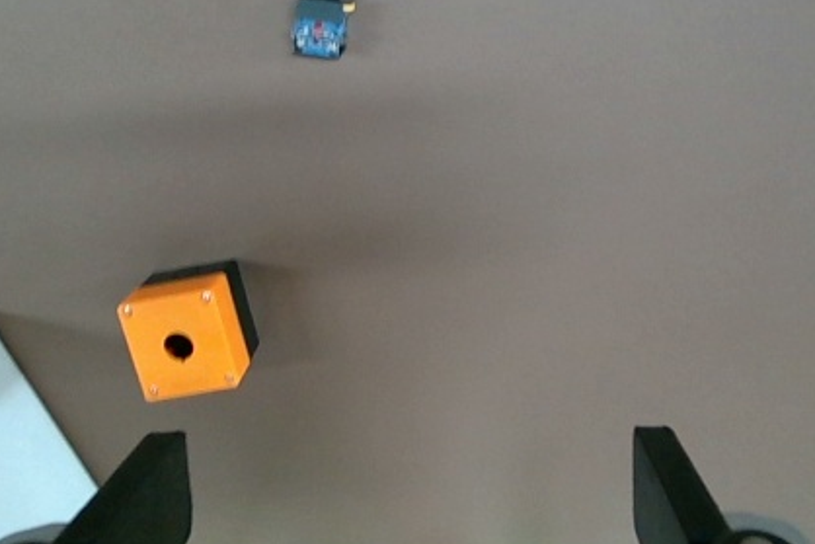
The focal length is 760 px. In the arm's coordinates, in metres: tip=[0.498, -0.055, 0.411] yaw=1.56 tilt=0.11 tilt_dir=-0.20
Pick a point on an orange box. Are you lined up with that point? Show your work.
Orange box: pixel (190, 330)
Going straight down, the gripper lands at: (452, 122)
Gap right in the picture ≈ -0.190 m
Gap up in the picture ≈ -0.138 m
Picture right, in the arm's axes = (cos(yaw), sin(yaw)) = (cos(1.56), sin(1.56)) = (0.011, 1.000)
Picture up, in the arm's axes = (-sin(yaw), cos(yaw)) = (-1.000, 0.011)
Move = gap right × picture right + gap up × picture up = -0.190 × (0.011, 1.000) + (-0.138) × (-1.000, 0.011) = (0.136, -0.192) m
Goal = tip + move = (0.498, -0.055) + (0.136, -0.192) = (0.634, -0.247) m
Distance to move = √(0.136² + (-0.192)²) = 0.235 m
Lined up (within 0.02 m)? 0.235 ≥ 0.02, so no
